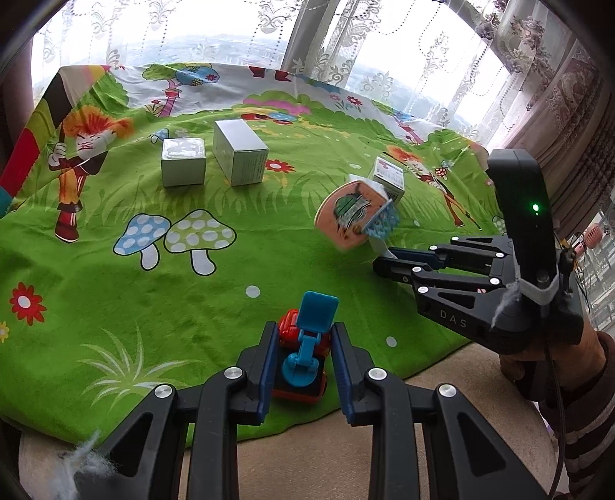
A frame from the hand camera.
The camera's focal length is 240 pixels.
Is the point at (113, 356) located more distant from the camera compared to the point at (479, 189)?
nope
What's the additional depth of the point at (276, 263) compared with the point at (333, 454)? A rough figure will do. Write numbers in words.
eight centimetres
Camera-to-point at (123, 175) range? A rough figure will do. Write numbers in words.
nineteen centimetres
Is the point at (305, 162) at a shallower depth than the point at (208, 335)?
nope
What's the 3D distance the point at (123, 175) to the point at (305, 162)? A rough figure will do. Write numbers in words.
twenty-two centimetres
